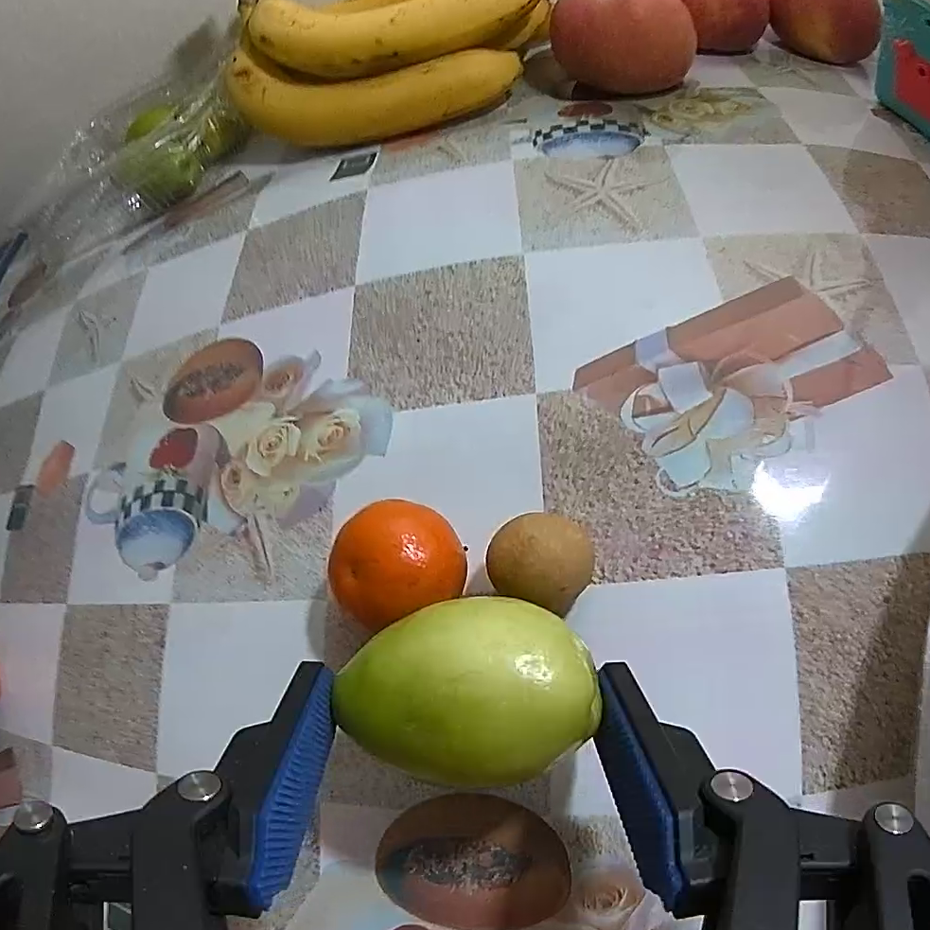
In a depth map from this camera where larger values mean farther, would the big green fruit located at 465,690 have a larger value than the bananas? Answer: no
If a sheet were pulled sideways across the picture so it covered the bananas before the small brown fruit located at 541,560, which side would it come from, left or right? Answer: left
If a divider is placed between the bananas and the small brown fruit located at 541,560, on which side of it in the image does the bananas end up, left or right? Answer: left
